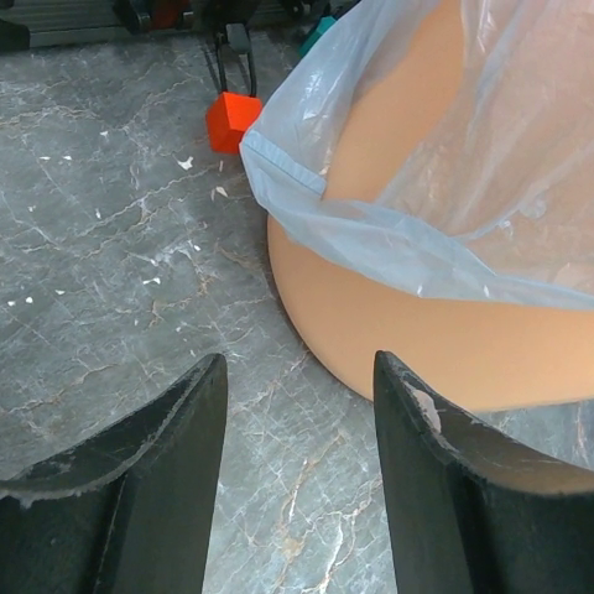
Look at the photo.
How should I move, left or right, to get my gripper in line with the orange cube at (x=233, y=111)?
left
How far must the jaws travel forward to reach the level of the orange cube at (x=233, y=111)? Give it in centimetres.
19.8 cm
